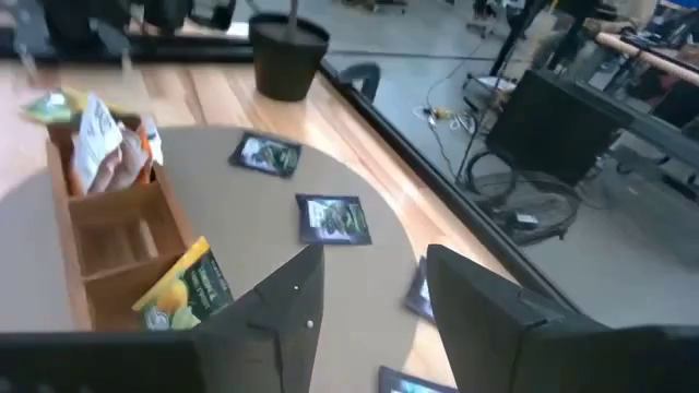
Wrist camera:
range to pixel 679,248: 204.3 centimetres
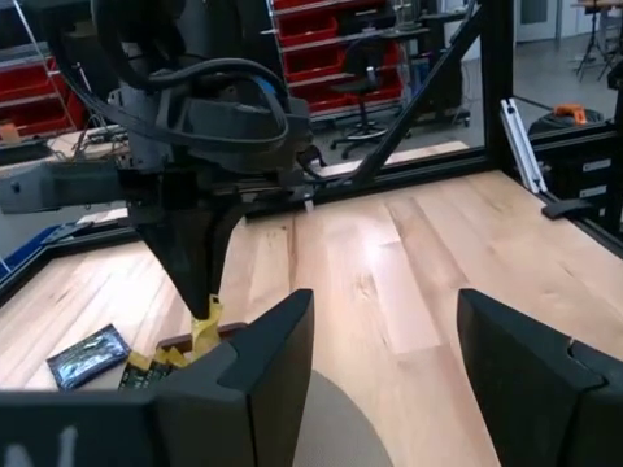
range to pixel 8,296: 59.0 centimetres
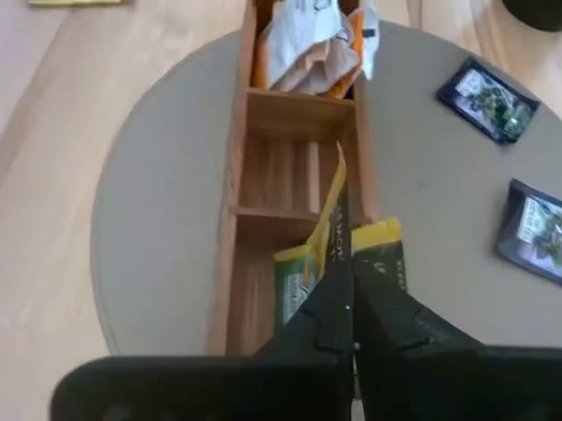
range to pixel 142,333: 20.1 centimetres
